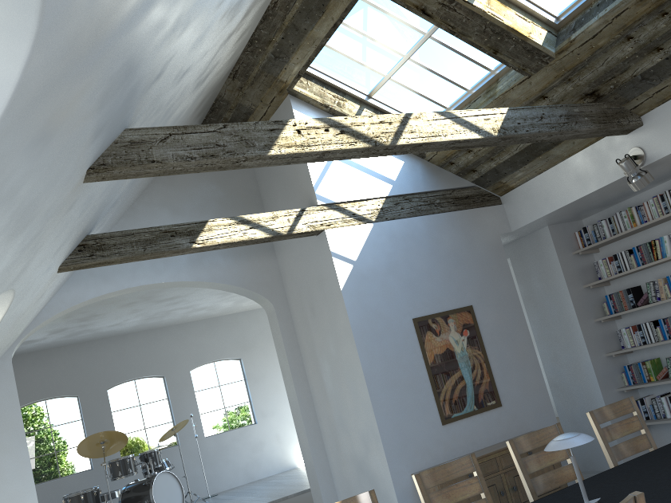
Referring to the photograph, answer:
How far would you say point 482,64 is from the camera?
250 inches

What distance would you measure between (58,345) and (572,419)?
25.8ft

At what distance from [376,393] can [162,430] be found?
258 inches

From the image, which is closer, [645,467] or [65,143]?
[65,143]

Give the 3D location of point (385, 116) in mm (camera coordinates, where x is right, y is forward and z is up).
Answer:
(346, 4870, 924)

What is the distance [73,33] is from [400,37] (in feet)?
14.7

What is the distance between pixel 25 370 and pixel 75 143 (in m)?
9.07

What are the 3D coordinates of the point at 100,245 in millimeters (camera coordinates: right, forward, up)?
(-1898, 5806, 44)

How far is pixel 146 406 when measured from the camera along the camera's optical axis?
1187 centimetres

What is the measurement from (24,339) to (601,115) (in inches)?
217

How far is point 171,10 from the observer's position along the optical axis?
10.2 feet

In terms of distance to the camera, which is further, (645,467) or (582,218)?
(582,218)

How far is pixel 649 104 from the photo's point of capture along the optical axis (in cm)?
586

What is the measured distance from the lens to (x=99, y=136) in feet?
11.8

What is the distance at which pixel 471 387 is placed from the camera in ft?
22.5

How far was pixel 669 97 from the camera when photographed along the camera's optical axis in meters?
5.74

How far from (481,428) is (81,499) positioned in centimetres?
523

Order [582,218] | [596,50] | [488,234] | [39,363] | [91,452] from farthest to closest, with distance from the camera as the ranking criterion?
[39,363], [91,452], [582,218], [488,234], [596,50]

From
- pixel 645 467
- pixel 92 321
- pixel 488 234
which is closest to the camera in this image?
pixel 645 467

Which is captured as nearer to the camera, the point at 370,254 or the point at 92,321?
the point at 370,254

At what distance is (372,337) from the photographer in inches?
259

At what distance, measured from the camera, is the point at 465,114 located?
17.0ft

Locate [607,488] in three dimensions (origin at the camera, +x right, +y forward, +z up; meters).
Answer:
(1.43, 3.64, -1.24)
